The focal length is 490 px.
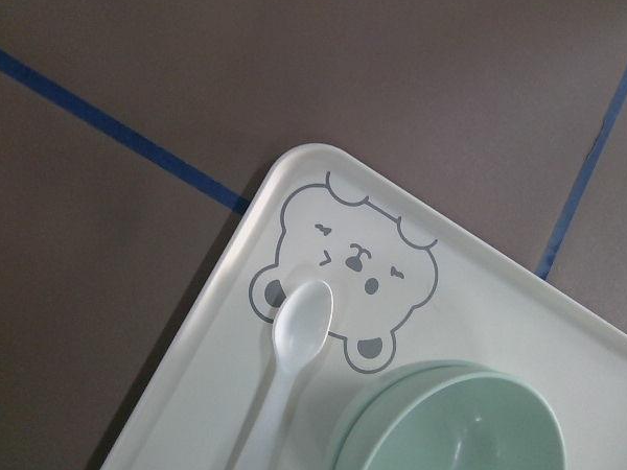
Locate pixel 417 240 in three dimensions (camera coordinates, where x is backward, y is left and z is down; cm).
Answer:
(-31.7, -6.8, 0.4)

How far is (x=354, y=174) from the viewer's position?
30.7 cm

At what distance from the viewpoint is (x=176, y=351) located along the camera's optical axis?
0.892 feet

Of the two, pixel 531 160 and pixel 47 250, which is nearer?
pixel 47 250

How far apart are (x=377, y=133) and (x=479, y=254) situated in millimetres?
106

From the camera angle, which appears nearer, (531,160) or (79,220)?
(79,220)

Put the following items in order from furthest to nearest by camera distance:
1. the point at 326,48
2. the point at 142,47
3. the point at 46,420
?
the point at 326,48 → the point at 142,47 → the point at 46,420

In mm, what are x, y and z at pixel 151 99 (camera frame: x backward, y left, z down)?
(-282, 94, -78)

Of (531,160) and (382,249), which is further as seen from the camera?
(531,160)

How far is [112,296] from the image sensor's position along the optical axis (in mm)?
270

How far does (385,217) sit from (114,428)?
0.658 ft

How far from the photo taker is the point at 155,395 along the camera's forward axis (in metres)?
0.270

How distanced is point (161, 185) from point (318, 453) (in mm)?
185

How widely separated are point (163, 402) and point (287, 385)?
0.071m

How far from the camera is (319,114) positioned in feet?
1.004

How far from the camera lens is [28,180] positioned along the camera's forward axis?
0.264 metres

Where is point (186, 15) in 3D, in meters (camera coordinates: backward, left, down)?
(-0.289, 0.075, -0.130)

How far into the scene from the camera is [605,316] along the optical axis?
13.82 inches

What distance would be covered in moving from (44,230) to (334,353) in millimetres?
180

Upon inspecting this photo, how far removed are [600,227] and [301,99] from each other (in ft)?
0.776

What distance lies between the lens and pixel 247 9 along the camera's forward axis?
298 millimetres

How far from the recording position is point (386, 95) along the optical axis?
12.52 inches

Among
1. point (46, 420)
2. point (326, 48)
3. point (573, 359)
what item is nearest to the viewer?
point (46, 420)
